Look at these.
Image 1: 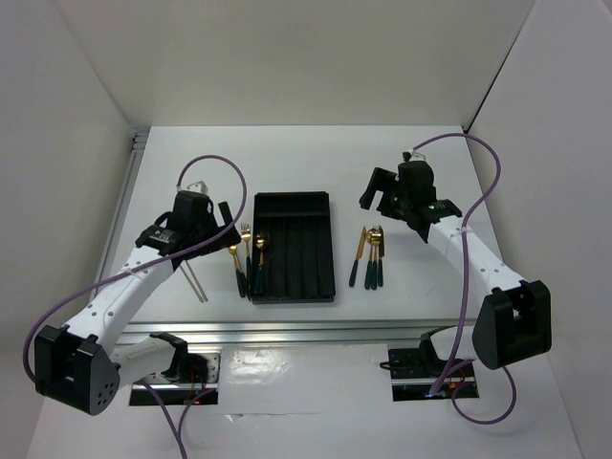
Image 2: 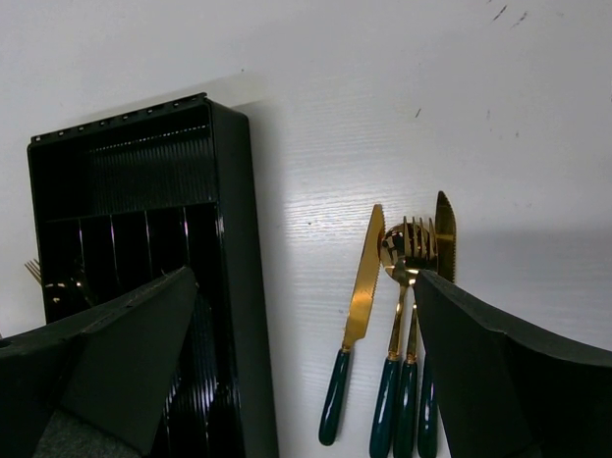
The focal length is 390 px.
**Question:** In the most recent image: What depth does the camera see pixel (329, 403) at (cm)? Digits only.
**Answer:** 30.4

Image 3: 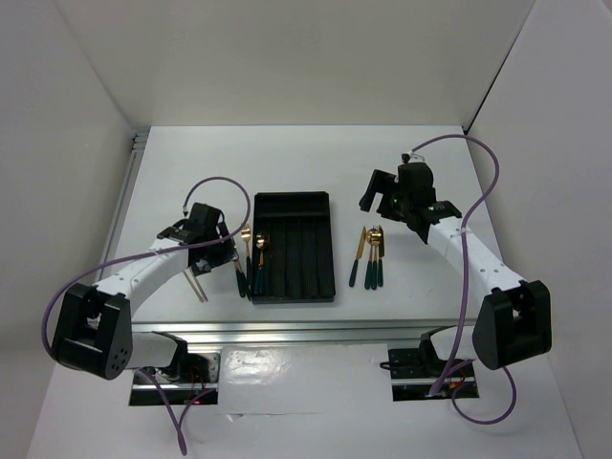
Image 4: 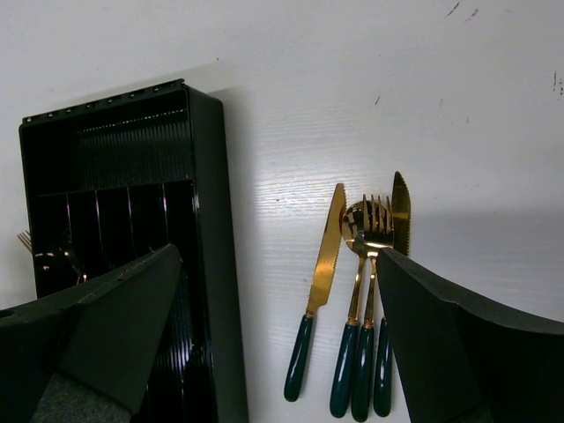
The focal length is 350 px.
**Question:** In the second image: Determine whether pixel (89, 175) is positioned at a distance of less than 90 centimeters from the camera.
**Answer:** Yes.

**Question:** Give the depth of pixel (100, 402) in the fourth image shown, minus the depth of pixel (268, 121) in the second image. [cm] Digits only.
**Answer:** -23.2

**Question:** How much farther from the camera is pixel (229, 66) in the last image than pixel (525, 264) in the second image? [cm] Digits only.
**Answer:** 6.7

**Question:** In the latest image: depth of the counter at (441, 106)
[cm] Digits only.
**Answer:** 25.5

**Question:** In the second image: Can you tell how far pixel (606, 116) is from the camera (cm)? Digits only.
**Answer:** 22.7

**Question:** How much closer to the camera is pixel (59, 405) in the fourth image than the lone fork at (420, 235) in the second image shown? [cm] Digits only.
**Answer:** 19.1

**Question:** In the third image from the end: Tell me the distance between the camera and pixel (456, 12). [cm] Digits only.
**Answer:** 25.9

